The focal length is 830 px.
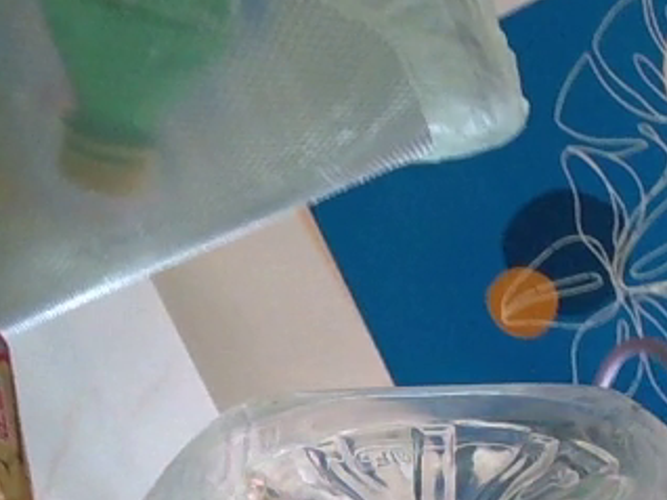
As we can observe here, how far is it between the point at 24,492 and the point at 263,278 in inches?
17.00

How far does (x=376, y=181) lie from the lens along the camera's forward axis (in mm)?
719

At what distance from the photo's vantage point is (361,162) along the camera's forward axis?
13.34 inches

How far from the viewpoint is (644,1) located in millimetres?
676

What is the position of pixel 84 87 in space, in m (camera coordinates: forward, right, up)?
(0.278, -0.079, 0.051)

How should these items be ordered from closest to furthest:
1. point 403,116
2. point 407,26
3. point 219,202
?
point 407,26
point 403,116
point 219,202

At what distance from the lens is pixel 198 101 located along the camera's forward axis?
0.942 feet

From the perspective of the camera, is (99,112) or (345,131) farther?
(345,131)

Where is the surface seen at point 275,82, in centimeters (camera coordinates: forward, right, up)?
(28.7, -1.9, 5.6)

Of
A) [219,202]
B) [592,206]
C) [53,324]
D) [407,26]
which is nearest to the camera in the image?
[407,26]

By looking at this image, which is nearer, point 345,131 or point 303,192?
point 345,131

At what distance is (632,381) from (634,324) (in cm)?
4.9

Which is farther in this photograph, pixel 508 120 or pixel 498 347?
pixel 498 347

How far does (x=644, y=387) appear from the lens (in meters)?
0.674

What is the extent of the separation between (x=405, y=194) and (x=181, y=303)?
8.75 inches

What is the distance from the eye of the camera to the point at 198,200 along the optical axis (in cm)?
33.6

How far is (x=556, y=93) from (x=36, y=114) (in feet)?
1.655

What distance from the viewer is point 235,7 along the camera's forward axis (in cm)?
26.6

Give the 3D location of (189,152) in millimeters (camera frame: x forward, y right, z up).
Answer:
(305, -51, 34)

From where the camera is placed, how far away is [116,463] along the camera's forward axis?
494 mm

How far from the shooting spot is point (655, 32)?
67.4 centimetres

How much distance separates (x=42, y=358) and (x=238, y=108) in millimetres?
253

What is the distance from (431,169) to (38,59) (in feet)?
1.550
